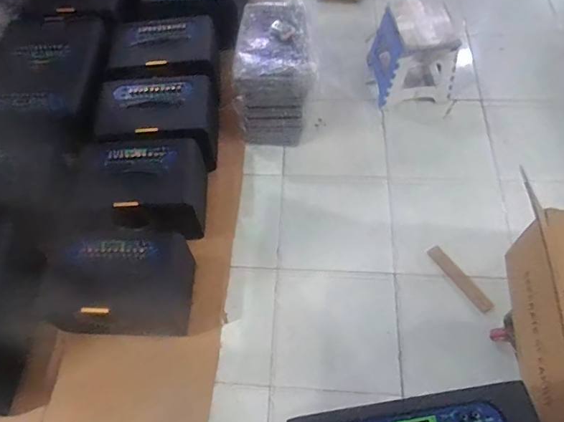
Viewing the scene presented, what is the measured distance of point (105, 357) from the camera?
1.313 m

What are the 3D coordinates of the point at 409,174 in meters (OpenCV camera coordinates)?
(0.460, -0.127, 1.658)

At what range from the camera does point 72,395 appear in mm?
1275

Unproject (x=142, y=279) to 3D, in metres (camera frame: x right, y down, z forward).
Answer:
(-0.428, 0.212, 1.288)

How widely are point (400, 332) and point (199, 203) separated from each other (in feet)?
2.567

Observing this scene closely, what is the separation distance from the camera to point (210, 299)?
1.443m

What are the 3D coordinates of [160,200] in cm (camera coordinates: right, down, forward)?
(-40.1, -2.9, 140.6)

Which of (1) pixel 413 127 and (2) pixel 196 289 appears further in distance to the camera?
(1) pixel 413 127

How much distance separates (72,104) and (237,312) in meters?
0.954

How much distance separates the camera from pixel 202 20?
182.0cm

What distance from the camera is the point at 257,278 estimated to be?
1502 millimetres

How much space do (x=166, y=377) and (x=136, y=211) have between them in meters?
0.547

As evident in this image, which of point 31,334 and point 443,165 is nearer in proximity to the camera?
point 31,334

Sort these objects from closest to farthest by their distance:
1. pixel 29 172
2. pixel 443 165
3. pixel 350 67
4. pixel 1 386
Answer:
pixel 1 386 < pixel 29 172 < pixel 443 165 < pixel 350 67

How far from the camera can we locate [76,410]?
4.132 feet

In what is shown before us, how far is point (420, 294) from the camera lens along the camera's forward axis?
1429 mm

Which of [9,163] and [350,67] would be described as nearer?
[9,163]

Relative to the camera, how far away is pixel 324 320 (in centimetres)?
139.3

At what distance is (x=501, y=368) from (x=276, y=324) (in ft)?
2.201

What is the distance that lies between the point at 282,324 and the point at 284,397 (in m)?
0.230

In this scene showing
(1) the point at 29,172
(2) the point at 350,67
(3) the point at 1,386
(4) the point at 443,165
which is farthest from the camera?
(2) the point at 350,67

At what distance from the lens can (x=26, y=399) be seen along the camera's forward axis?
1252 mm

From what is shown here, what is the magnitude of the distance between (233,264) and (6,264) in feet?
2.397
